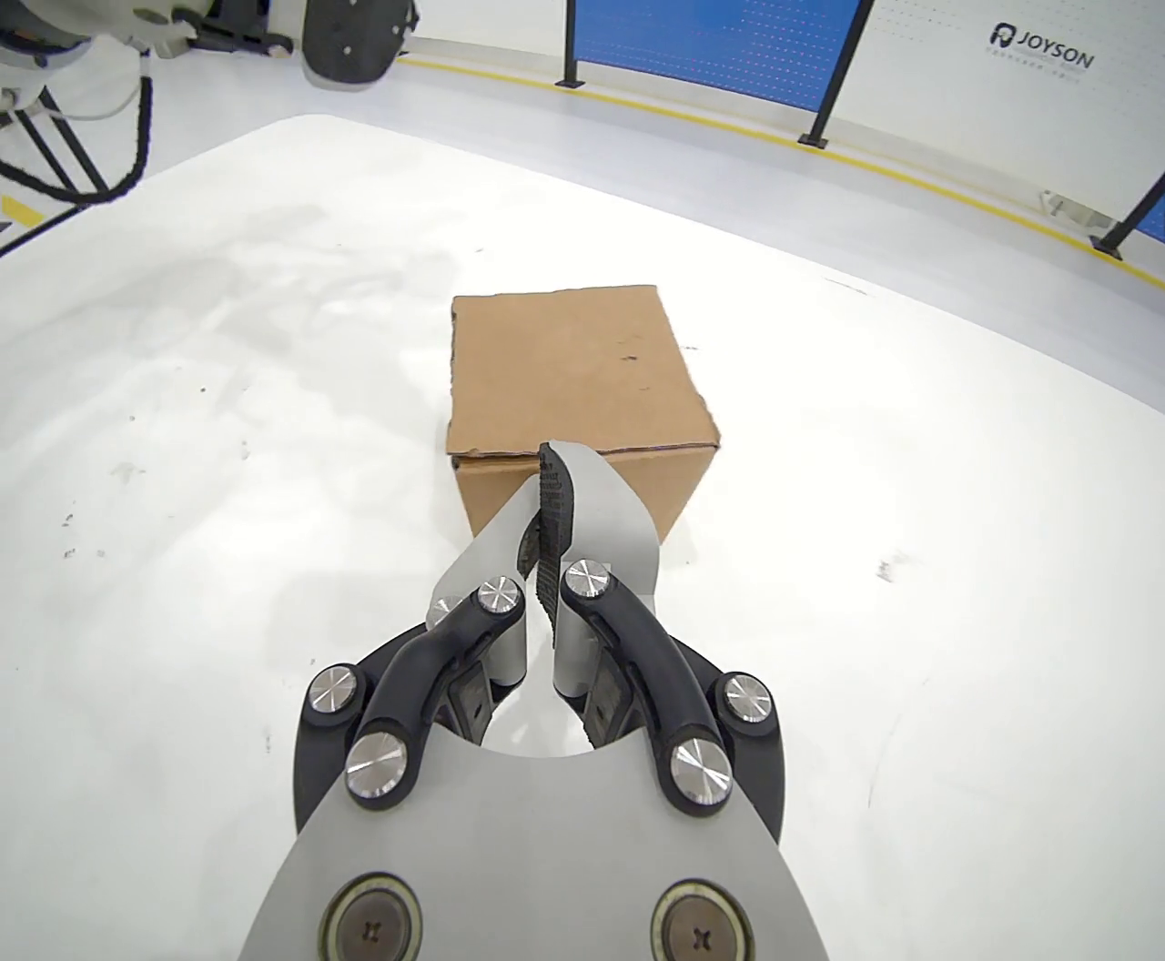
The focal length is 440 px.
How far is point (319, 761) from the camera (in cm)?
6.4
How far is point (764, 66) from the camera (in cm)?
184.0
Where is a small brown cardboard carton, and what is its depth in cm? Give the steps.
Location: (575, 372)
Endpoints: (452, 405), (712, 414)
Size in the image = sqrt((712 - 452)**2 + (414 - 405)**2) = 260 px
Physical size ~ 8.1 cm
Depth = focal length * physical size / size in the image = 440 * 8.1 / 260 = 13.7 cm
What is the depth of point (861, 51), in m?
1.628
